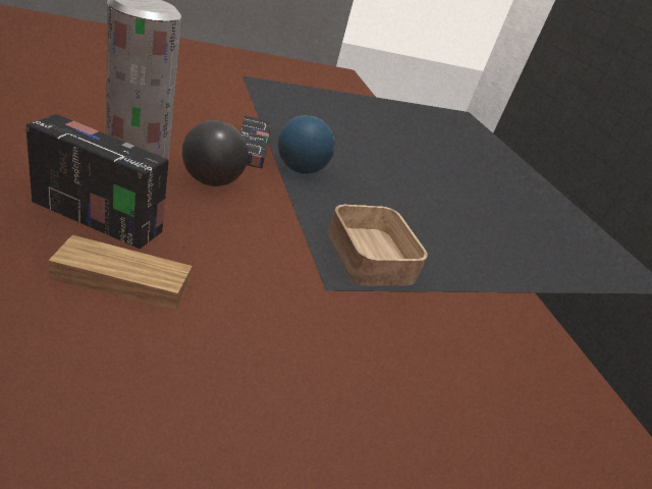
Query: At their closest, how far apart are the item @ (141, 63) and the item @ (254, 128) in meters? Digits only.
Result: 0.061
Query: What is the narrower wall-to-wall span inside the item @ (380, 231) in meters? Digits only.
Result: 0.057
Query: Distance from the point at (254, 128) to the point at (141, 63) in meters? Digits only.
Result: 0.172
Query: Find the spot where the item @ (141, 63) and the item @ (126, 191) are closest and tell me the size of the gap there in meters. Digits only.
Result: 0.051
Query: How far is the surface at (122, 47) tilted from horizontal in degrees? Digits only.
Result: 90
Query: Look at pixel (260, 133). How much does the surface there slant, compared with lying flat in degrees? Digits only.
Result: 0
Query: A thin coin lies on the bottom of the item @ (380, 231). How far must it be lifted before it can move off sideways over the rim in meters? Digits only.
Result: 0.023
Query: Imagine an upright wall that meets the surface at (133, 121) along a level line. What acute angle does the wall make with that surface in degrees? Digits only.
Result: 0
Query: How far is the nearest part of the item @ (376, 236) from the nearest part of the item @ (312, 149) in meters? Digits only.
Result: 0.074
